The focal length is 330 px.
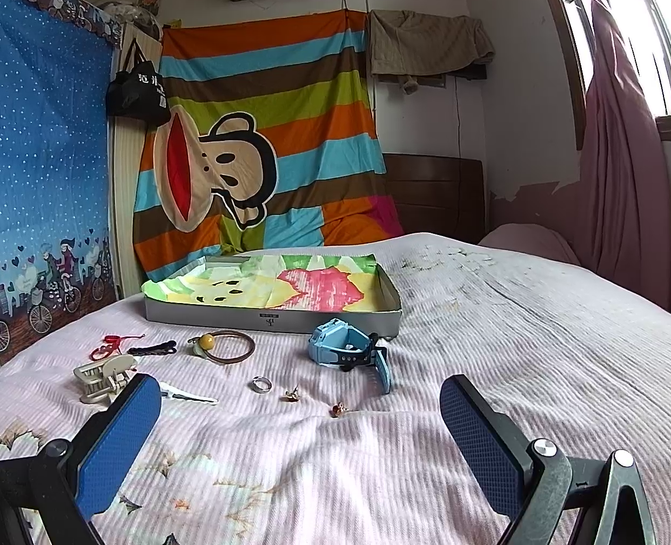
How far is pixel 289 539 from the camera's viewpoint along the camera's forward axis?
0.131m

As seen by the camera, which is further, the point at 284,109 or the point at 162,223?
the point at 284,109

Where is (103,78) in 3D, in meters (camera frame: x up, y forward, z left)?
(0.844, 0.966, 0.947)

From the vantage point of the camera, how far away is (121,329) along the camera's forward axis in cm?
34.6

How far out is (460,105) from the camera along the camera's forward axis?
1.758 meters

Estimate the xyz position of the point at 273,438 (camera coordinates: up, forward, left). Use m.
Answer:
(-0.117, 0.211, 0.042)

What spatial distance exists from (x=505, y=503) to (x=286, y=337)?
34.1 cm

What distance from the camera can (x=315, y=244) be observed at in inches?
56.87

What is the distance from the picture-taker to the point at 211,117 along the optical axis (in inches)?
62.32

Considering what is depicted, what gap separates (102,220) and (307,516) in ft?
4.354

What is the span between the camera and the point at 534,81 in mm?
1189

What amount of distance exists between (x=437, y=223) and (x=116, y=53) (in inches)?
74.80

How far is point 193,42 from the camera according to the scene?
1.482 metres

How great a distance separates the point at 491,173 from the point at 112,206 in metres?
2.026

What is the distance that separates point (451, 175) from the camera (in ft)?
5.909

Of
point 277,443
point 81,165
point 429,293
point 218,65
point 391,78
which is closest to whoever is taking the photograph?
point 277,443

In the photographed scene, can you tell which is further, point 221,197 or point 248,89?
point 248,89

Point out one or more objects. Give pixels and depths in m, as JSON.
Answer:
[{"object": "striped monkey-print cloth", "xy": [263, 160], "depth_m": 1.654}, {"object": "tray", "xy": [220, 317], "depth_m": 0.390}]
